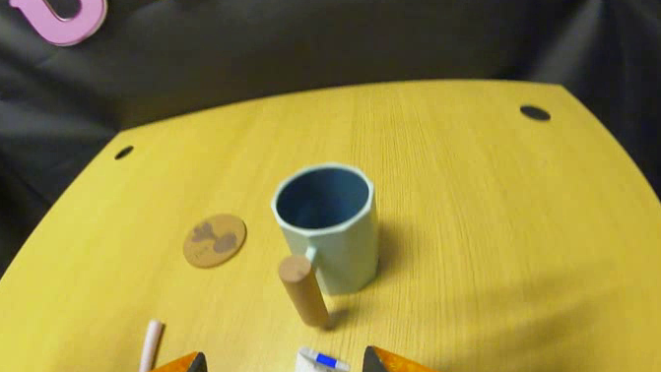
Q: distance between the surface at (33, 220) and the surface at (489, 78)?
132.8 cm

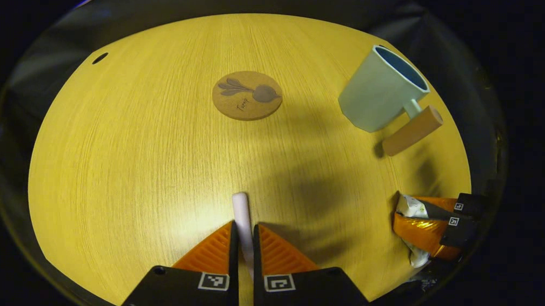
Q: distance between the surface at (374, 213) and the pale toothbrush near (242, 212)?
14.1 cm

